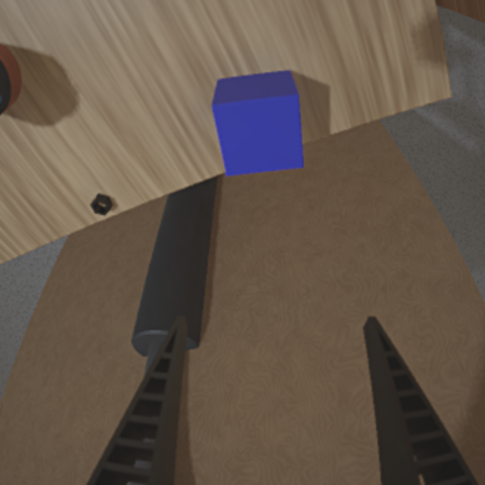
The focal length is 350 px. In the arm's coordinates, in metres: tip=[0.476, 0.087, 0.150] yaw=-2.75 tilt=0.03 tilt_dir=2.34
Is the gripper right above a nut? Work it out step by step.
Nut: pixel (100, 208)
Going straight down, the gripper lands at: (265, 154)
Offset right in the image: about -0.134 m
Offset up in the image: about -0.077 m
Image right, in the arm's axes = (cos(yaw), sin(yaw)) = (cos(-2.75), sin(-2.75)) = (-0.924, -0.382)
Image up, in the arm's axes = (-sin(yaw), cos(yaw)) = (0.382, -0.924)
Move = offset right * image right + offset up * image up = -0.134 * (-0.924, -0.382) + (-0.077) * (0.382, -0.924) = (0.094, 0.122) m
New position = tip + move = (0.476, 0.087) + (0.094, 0.122) = (0.570, 0.209) m
Distance to move = sqrt(0.094^2 + 0.122^2) = 0.154 m
Lined up (within 0.02 m)? 0.154 >= 0.02, so no
